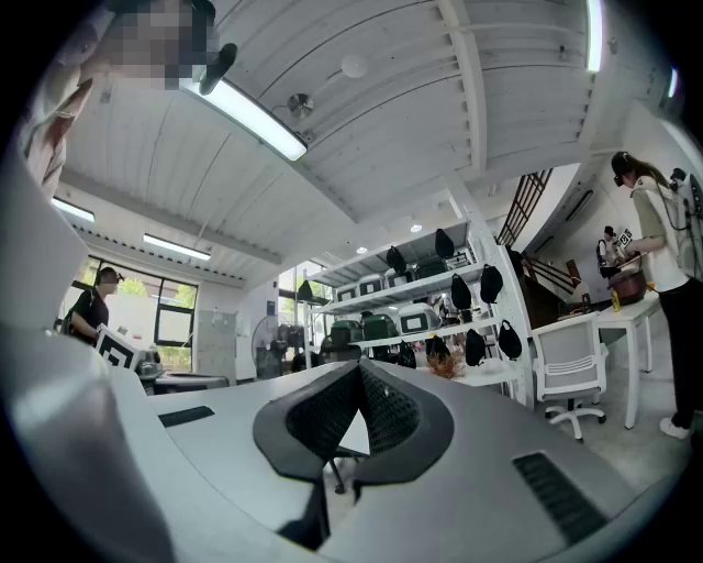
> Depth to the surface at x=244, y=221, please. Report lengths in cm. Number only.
226.3
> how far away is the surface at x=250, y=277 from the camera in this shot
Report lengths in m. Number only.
4.127
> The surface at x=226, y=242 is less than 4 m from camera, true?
Yes
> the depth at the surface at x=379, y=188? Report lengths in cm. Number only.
209.7
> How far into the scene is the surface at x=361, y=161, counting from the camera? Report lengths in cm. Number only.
168.1
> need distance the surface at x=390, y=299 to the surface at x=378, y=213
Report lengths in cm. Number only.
131.7
